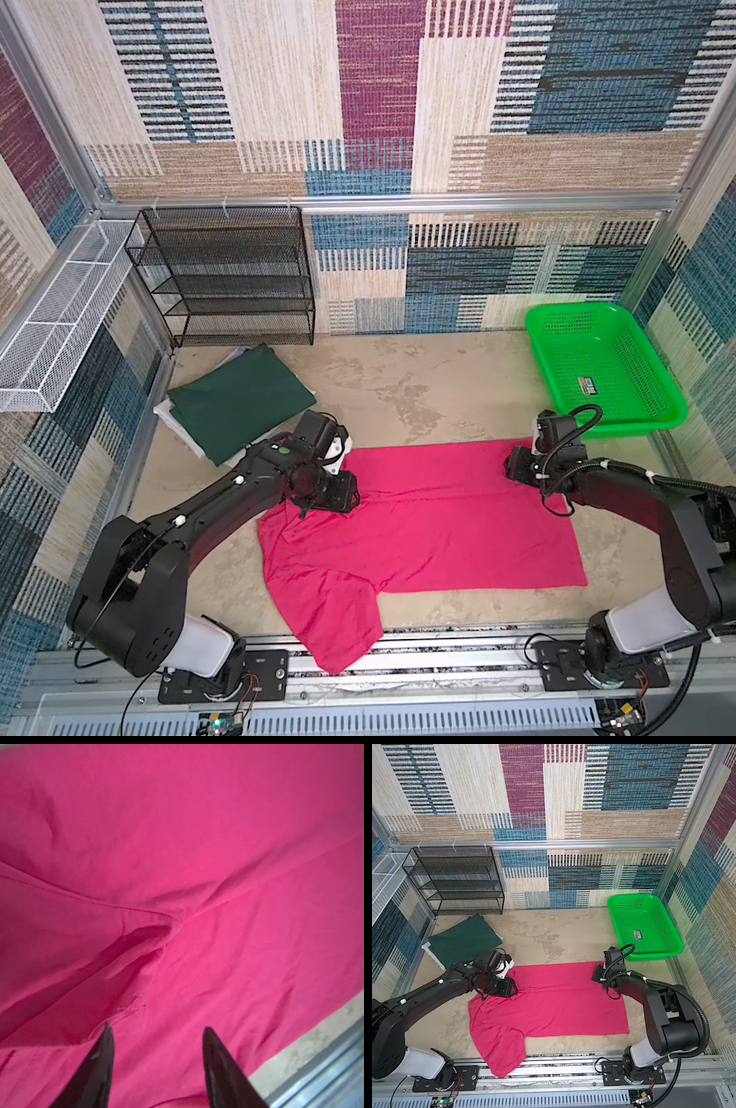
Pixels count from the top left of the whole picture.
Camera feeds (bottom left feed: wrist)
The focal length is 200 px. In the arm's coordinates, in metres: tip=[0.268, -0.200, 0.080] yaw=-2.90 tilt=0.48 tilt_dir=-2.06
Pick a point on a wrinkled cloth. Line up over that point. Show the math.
Wrinkled cloth: pixel (224, 854)
Going straight down, the gripper lands at: (130, 983)
Offset right in the image ≈ 0.080 m
Offset up in the image ≈ 0.092 m
Image right, in the arm's axes = (cos(yaw), sin(yaw)) = (cos(-2.90), sin(-2.90)) = (-0.971, -0.239)
Image up, in the arm's axes = (-sin(yaw), cos(yaw)) = (0.239, -0.971)
Move = offset right · image right + offset up · image up = 0.080 · (-0.971, -0.239) + 0.092 · (0.239, -0.971) = (-0.056, -0.108) m
Target = tip + move = (0.268, -0.200) + (-0.056, -0.108) = (0.212, -0.308) m
Distance to move = √((-0.056)² + (-0.108)²) = 0.122 m
Lined up before moving (within 0.02 m)? 0.122 ≥ 0.02, so no
